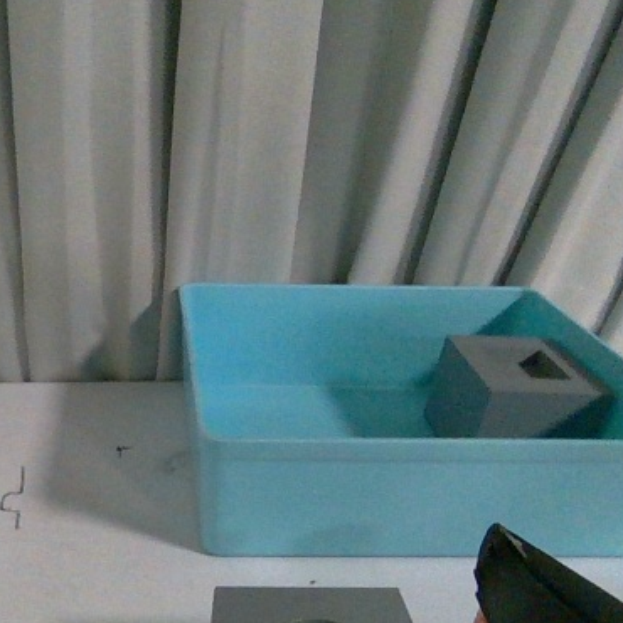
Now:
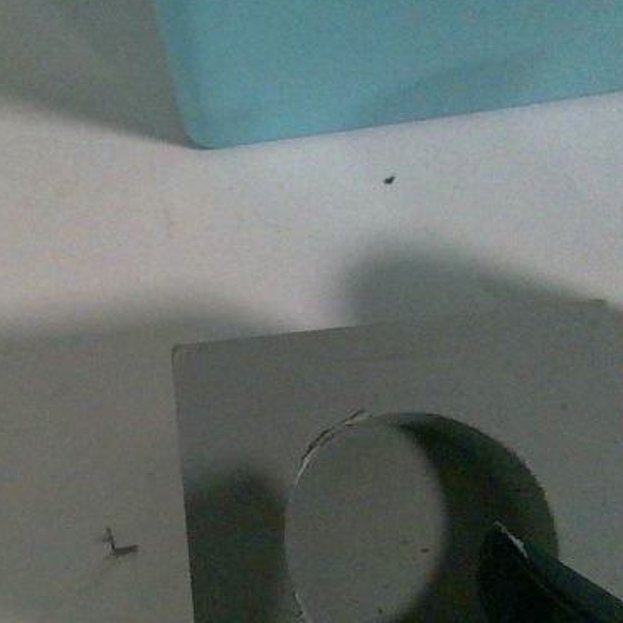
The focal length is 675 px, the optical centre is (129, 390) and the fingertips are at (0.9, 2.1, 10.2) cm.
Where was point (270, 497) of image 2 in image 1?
out of view
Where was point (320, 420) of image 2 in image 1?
[283, 618]
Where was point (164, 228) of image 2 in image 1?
[188, 589]
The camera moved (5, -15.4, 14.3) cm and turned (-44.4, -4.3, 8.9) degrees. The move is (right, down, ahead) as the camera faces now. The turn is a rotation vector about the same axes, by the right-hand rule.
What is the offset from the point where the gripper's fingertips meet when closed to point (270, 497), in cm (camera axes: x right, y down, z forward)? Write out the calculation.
Match in image 1: out of view, so can't triangulate
Depth ≈ 13.4 cm
Right of the camera = (x - centre x) × depth / focal length = (270 - 129) × 13.4 / 675 = 2.8 cm
Down from the camera = (y - centre y) × depth / focal length = (497 - 390) × 13.4 / 675 = 2.1 cm
Offset = (right, down, depth) - fingertips = (2.8, 2.1, 13.4) - (0.9, 2.1, 10.2) = (1.9, 0.0, 3.2) cm
Between the fingers? no
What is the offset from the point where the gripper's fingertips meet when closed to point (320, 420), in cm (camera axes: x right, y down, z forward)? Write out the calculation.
Match in image 1: (283, 618)
Lens distortion: small
Corrected for the turn = (283, 618) rotated by (44.4, 4.3, -8.9) degrees = (344, 30)
Disparity in y = 30 - 420 = -390 px
Pixels from centre = 30 - 390 = -360 px
Depth = (focal length × move down - pixels from centre × move ahead) / disparity = (675 × (-15.4) - (-360) × 14.3) / (-390) = (-10395 - (-5148)) / (-390) = -5247 / (-390) = 13.5 cm
Right of the camera = (x - centre x) × depth / focal length = (320 - 129) × 13.5 / 675 = 3.8 cm
Down from the camera = (y - centre y) × depth / focal length = (420 - 390) × 13.5 / 675 = 0.6 cm
Offset = (right, down, depth) - fingertips = (3.8, 0.6, 13.5) - (0.9, 2.1, 10.2) = (2.9, -1.5, 3.3) cm
Between the fingers? no
